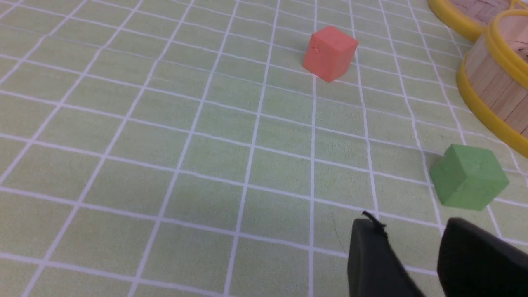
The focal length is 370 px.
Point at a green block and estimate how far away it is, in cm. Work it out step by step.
Location: (468, 177)
Edge pixels: (441, 203), (492, 152)
Apparent size = √((492 - 441)² + (203 - 152)²) = 72 px
True size ≈ 5.7 cm
Depth = focal length · true size / apparent size = 370 · 5.7 / 72 = 29.3 cm
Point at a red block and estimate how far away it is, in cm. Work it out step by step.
Location: (330, 53)
Edge pixels: (317, 77), (340, 30)
Apparent size = √((340 - 317)² + (77 - 30)²) = 52 px
True size ≈ 5.0 cm
Depth = focal length · true size / apparent size = 370 · 5.0 / 52 = 35.6 cm
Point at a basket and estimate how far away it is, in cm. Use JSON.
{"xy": [495, 94], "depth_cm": 37.3}
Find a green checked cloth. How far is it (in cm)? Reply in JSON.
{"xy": [165, 165], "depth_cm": 26.4}
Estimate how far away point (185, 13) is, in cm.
40.4
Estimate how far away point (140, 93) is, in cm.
30.6
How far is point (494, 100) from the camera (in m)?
0.374
